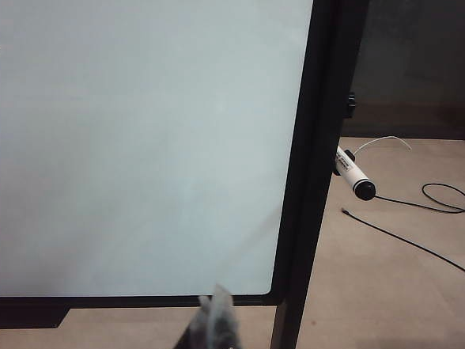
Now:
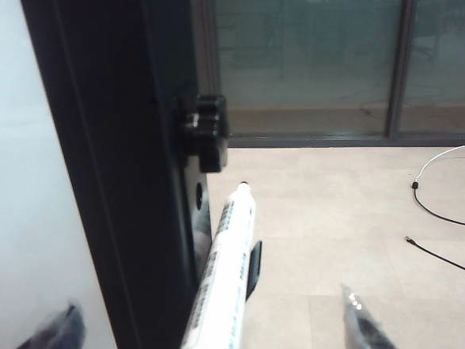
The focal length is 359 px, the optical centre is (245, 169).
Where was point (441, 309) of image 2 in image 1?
[370, 262]
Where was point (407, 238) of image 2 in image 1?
[343, 210]
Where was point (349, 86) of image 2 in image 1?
hidden
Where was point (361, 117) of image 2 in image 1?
hidden
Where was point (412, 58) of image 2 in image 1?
hidden
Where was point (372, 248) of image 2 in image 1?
hidden
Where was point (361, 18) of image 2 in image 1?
hidden
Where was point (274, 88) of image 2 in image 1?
hidden
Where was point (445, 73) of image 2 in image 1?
[373, 74]
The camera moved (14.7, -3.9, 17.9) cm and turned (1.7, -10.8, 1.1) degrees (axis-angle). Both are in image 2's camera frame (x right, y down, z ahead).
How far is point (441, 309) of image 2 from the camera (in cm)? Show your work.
Match in image 1: (370, 262)
Lens distortion: small
With the camera's turn undone = (370, 262) rotated by (-1.7, 10.8, -1.1) degrees = (456, 279)
Shift in y = 279 - 309 = -30 px
Pixels from centre = 279 - 169 = 110 px
Depth = (focal length × move down - pixels from centre × move ahead) / shift = (359 × (-3.9) - 110 × 17.9) / (-30) = (-1400.1 - 1969) / (-30) = -3369.1 / (-30) = 112.3 cm
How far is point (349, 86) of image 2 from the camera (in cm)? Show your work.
Match in image 1: hidden, so can't triangulate
Depth by eye ≈ 205.7 cm
